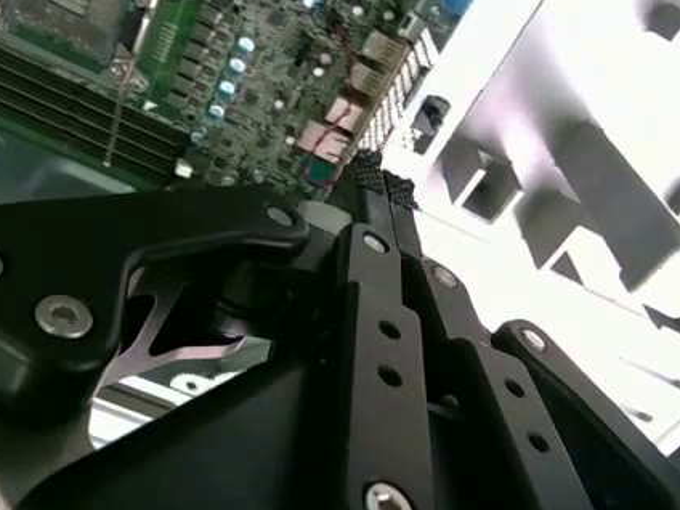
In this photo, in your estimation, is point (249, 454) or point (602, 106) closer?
point (249, 454)

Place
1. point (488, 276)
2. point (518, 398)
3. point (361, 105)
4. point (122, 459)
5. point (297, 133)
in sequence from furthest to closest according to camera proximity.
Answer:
point (488, 276), point (297, 133), point (361, 105), point (518, 398), point (122, 459)

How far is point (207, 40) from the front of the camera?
328mm

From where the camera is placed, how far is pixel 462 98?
19.5cm

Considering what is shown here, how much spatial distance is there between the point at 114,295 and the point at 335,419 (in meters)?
0.031

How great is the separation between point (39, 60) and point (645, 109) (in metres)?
0.341

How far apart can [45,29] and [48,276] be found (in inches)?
11.97

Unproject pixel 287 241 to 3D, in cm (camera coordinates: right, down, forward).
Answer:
(-0.9, -0.2, 10.9)

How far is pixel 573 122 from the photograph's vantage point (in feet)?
1.220

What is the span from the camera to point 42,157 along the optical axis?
1.184 feet

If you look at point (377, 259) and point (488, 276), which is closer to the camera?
point (377, 259)

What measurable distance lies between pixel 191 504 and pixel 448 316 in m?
0.062

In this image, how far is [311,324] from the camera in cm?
10.7

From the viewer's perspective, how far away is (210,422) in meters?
0.072

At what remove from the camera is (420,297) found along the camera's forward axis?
0.119 m

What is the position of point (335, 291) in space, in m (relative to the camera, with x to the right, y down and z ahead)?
(-0.001, 0.006, 0.103)

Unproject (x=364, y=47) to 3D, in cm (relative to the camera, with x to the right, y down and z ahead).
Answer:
(1.2, -10.5, 31.9)

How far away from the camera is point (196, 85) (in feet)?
1.130

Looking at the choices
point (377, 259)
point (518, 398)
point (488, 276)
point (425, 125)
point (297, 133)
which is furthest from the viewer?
point (488, 276)

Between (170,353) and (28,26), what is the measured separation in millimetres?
295

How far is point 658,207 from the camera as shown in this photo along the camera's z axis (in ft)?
0.940

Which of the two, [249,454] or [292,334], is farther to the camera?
[292,334]

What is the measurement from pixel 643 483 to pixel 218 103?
0.303 m
